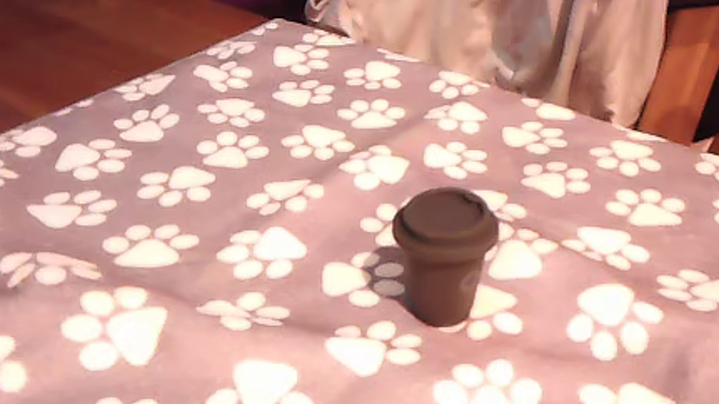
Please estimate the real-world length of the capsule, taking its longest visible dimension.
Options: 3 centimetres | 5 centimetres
5 centimetres
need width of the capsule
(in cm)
3 centimetres
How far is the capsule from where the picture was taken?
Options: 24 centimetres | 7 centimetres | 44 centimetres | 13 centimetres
24 centimetres
